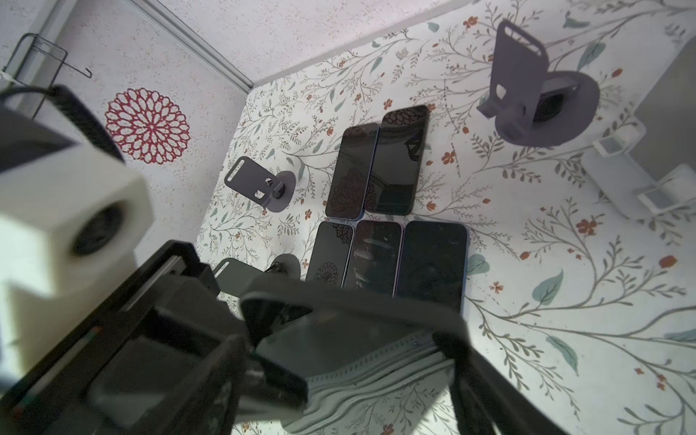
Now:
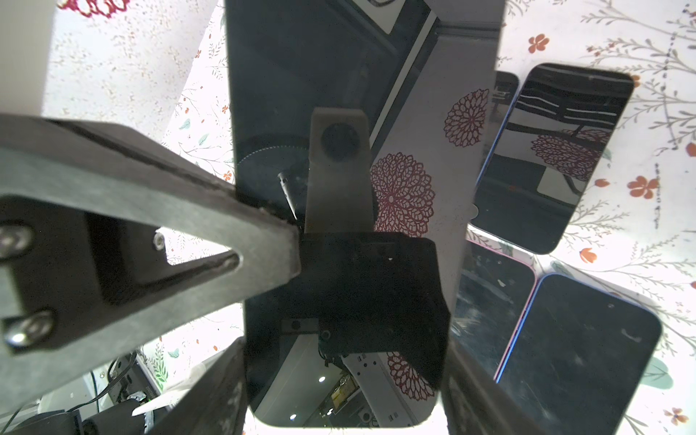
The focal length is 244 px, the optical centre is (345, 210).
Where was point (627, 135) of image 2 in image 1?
[435, 133]
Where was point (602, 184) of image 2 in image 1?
[429, 163]
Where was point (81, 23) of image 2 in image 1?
[157, 168]
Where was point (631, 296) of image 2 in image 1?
[455, 220]
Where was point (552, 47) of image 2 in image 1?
[394, 104]
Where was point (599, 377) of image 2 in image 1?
[445, 276]
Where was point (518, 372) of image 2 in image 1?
[403, 292]
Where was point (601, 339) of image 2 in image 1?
[440, 251]
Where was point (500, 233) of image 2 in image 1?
[382, 210]
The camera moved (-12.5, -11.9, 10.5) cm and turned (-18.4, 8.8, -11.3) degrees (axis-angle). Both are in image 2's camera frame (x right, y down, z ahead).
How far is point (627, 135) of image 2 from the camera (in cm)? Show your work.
In image 1: (435, 133)
Lens distortion: small
Without the rotation = (435, 133) rotated by (18.4, -8.8, 11.3) degrees = (427, 60)
Shift in x = 427 - 627 = -200 px
Pixels from centre = 427 - 345 = 82 px
Depth = (focal length · move right - pixels from centre · move ahead) / shift = (244 · (-12.5) - 82 · 10.5) / (-200) = (-3050 - 861) / (-200) = -3911 / (-200) = 19.6 cm
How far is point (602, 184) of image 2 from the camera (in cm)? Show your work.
In image 1: (429, 163)
Lens distortion: small
Without the rotation = (429, 163) rotated by (18.4, -8.8, 11.3) degrees = (412, 94)
Shift in x = 412 - 602 = -190 px
Pixels from centre = 412 - 345 = 67 px
Depth = (focal length · move right - pixels from centre · move ahead) / shift = (244 · (-12.5) - 67 · 10.5) / (-190) = (-3050 - 703.5) / (-190) = -3753.5 / (-190) = 19.8 cm
